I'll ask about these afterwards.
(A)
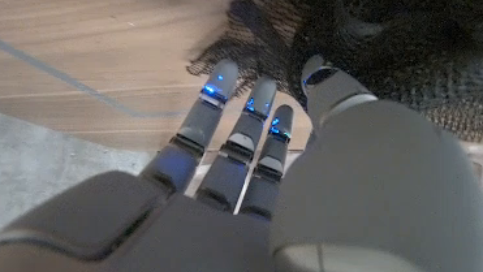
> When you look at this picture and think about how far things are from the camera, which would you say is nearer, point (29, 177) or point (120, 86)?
Point (120, 86).
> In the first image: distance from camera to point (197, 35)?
10.0 in.
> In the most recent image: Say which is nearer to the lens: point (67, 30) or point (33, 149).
Point (67, 30).
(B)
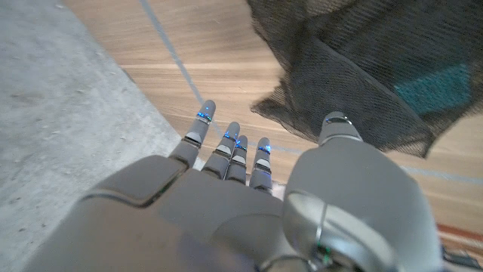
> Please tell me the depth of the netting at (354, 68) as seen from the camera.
9.4 in.
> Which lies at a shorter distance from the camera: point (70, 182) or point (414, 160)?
Point (414, 160).
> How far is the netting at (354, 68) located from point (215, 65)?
9.6 in.
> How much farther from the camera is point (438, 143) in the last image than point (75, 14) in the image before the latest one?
2.1 in.
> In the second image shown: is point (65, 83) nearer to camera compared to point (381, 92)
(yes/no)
No.
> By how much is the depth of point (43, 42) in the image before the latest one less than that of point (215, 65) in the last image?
2.1 in.
